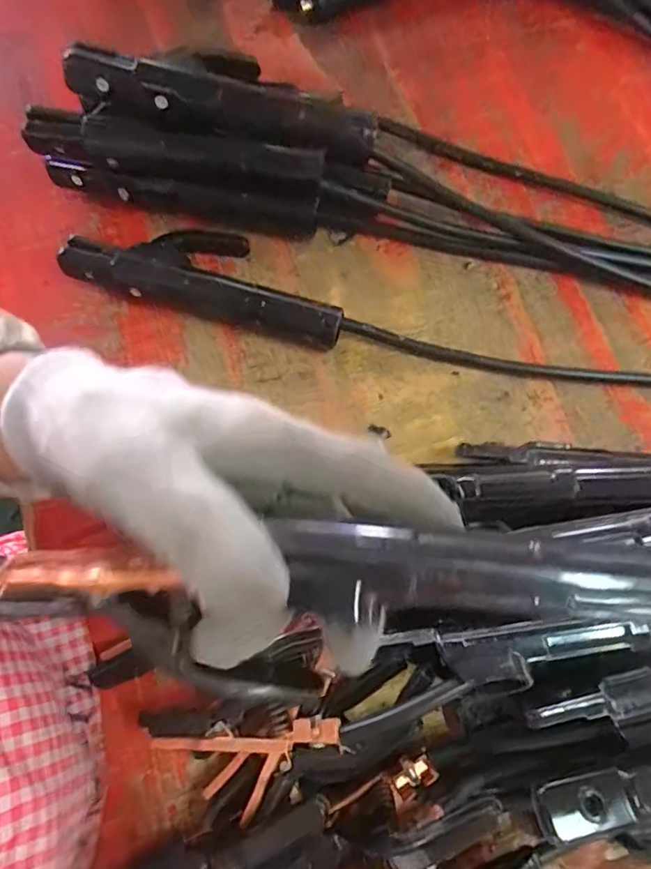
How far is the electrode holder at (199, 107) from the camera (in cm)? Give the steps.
Endpoints: (62, 67), (372, 134)
Real size ≈ 20.6 cm
Apparent size = sqrt((372 - 62)^2 + (134 - 67)^2) = 317 px
Focal length ≈ 550 px
Depth = focal length * real size / apparent size = 550 * 20.6 / 317 = 35.7 cm
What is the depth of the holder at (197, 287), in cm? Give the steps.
Endpoints: (66, 241), (344, 316)
Real size ≈ 19.3 cm
Apparent size = sqrt((344 - 66)^2 + (316 - 241)^2) = 288 px
Depth = focal length * real size / apparent size = 550 * 19.3 / 288 = 36.9 cm
